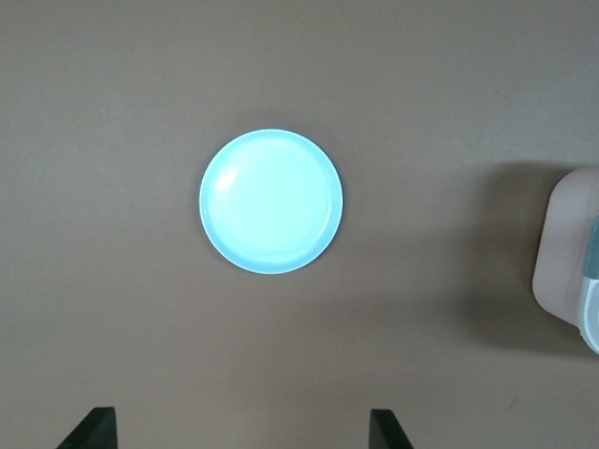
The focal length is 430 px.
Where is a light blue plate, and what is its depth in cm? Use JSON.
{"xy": [270, 191], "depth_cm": 56.8}
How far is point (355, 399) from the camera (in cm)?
61.7
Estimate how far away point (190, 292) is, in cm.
59.5
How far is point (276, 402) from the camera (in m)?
0.619
